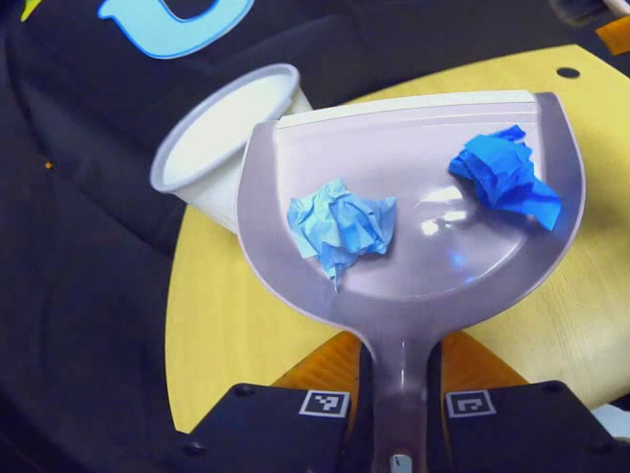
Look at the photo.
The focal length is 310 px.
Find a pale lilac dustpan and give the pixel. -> (413, 246)
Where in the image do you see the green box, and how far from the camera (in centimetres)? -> No green box in view, so I can't say.
